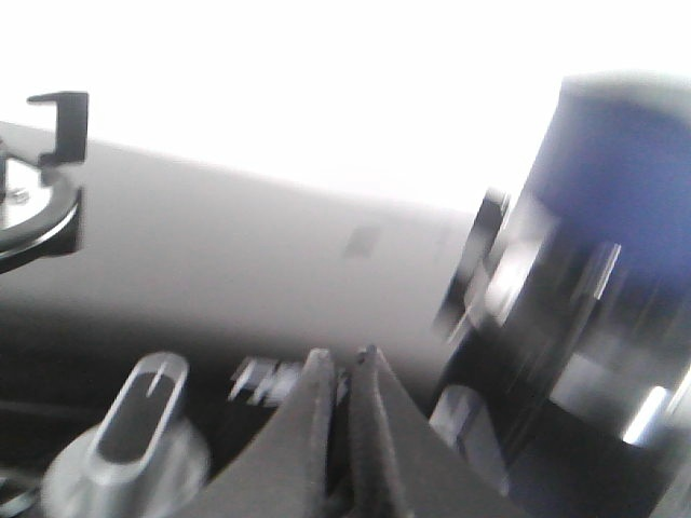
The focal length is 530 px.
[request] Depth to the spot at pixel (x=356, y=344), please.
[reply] about 28.2 centimetres
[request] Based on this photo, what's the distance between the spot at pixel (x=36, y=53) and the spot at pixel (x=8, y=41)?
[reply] about 2.5 centimetres
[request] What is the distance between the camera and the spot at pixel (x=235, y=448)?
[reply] about 19.9 centimetres
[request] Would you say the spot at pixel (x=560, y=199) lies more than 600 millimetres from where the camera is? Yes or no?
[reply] no
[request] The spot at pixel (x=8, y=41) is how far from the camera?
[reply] about 49.4 centimetres
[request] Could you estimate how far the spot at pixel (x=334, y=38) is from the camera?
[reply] about 51.6 centimetres
